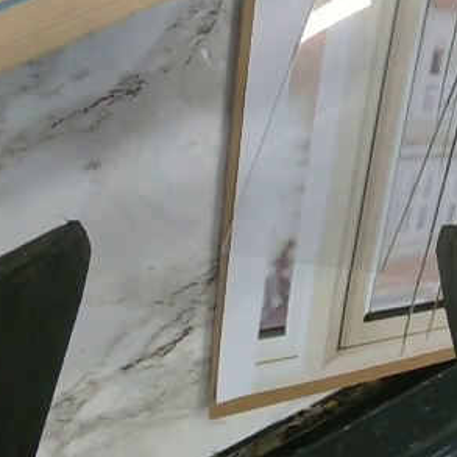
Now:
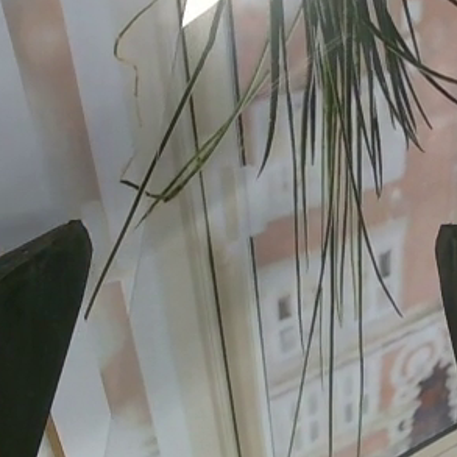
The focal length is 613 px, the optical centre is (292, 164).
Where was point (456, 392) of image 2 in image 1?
out of view
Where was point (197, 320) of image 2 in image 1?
[375, 34]
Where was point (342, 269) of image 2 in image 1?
out of view
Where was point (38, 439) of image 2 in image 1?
on the gripper
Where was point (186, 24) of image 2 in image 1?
out of view
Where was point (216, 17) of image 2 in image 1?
out of view
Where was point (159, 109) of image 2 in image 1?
out of view
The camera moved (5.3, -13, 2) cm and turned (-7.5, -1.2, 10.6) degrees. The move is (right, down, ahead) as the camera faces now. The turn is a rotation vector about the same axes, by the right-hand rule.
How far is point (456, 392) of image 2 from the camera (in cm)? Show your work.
Match in image 1: out of view, so can't triangulate
Estimated depth: about 28.9 cm
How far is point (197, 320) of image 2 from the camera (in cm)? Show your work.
Match in image 1: (375, 34)
Lens distortion: small
Without the rotation = (375, 34) rotated by (7.5, 1.2, -10.6) degrees = (358, -68)
Parallax in y = -68 - 320 = -388 px
Pixels from centre = -68 - 164 = -232 px
Depth = (focal length * move down - pixels from centre * move ahead) / parallax = (613 * (-13) - (-232) * 2) / (-388) = (-7969 - (-464)) / (-388) = -7505 / (-388) = 19.3 cm
